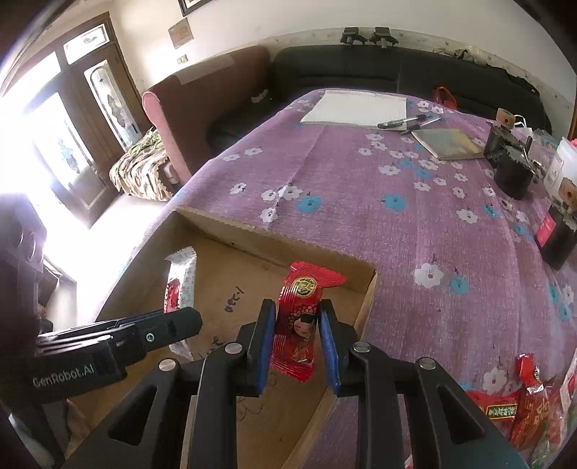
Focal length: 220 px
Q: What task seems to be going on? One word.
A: Sorting
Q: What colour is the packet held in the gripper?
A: Mostly red
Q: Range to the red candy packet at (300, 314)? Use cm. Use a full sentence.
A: In this image, the depth of the red candy packet at (300, 314) is roughly 11.5 centimetres.
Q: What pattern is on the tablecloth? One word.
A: Floral
